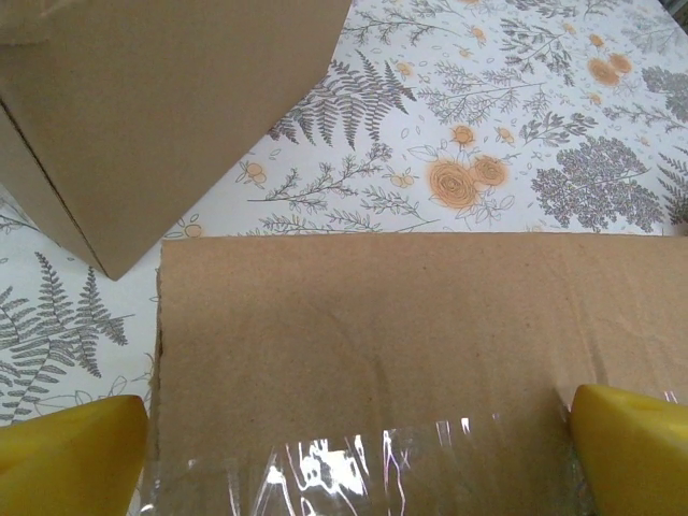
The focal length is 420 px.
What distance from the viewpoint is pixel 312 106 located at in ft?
1.069

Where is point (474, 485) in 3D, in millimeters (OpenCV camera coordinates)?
(26, 46, 85)

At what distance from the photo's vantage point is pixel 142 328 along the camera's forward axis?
0.227m

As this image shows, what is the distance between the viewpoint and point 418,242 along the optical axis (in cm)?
11.2

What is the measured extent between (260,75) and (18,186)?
0.128 m

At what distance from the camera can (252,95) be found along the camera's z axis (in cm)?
23.7

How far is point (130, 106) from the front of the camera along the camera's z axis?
0.149 m

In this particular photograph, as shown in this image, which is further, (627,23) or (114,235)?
(627,23)

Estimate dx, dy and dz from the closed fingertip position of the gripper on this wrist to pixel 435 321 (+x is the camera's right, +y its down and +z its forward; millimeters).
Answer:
(19, -19, 7)

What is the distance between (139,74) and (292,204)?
14.9 centimetres

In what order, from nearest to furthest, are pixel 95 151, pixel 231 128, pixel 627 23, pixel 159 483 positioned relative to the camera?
1. pixel 159 483
2. pixel 95 151
3. pixel 231 128
4. pixel 627 23

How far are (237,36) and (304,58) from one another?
0.102m

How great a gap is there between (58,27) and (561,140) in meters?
0.403

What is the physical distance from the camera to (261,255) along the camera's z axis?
9.9 centimetres

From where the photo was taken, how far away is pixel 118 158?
6.42 inches

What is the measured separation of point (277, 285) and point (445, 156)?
0.280 meters

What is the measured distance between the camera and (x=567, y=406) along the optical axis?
0.098 m

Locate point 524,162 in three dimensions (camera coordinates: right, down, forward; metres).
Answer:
(0.155, -0.084, 0.366)

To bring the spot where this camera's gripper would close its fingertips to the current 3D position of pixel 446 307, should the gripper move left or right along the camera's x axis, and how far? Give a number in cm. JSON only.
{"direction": "right", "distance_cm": 2.3}

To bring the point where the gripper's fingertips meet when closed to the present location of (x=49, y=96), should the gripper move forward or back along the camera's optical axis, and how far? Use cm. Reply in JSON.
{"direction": "forward", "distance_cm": 2.3}

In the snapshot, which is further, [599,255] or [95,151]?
[95,151]

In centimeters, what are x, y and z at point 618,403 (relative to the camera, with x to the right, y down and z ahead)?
(5.2, 2.8, 7.9)

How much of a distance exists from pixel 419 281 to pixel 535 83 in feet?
1.323

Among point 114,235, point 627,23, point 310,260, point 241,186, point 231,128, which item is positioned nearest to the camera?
point 310,260

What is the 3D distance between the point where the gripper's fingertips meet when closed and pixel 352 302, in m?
0.025

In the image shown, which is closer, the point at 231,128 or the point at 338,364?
the point at 338,364

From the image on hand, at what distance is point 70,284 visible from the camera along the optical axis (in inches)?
8.90
